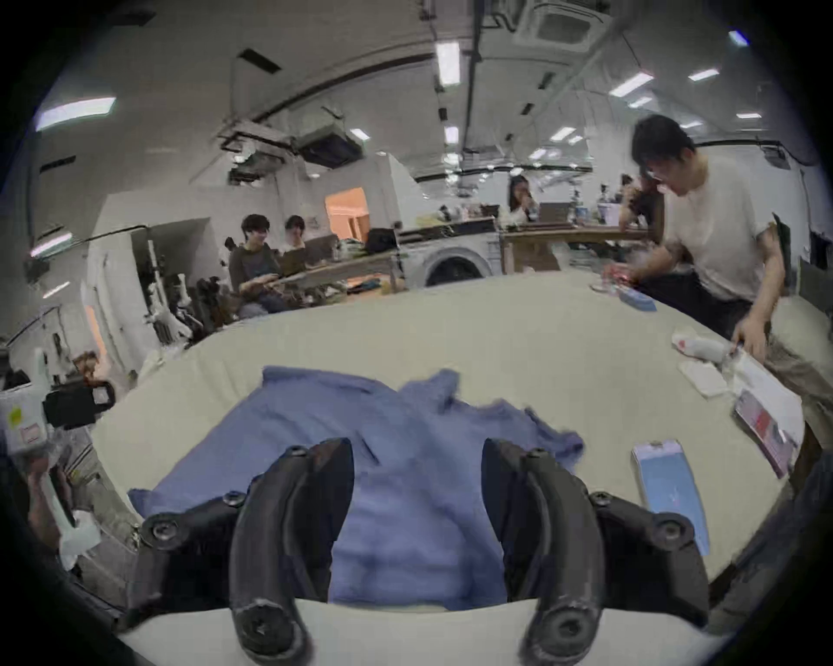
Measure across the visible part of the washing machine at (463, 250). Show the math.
Real size ≈ 60.8 cm
Edges: (399, 261), (500, 244)
Size in the image = √((500 - 399)² + (261 - 244)²) = 102 px
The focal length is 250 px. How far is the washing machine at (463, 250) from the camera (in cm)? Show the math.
Depth = focal length × real size / size in the image = 250 × 60.8 / 102 = 149.0 cm
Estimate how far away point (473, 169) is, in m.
6.805
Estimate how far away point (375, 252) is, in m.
1.492
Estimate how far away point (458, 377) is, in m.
0.391
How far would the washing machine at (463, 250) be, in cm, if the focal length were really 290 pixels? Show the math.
Depth = focal length × real size / size in the image = 290 × 60.8 / 102 = 172.9 cm
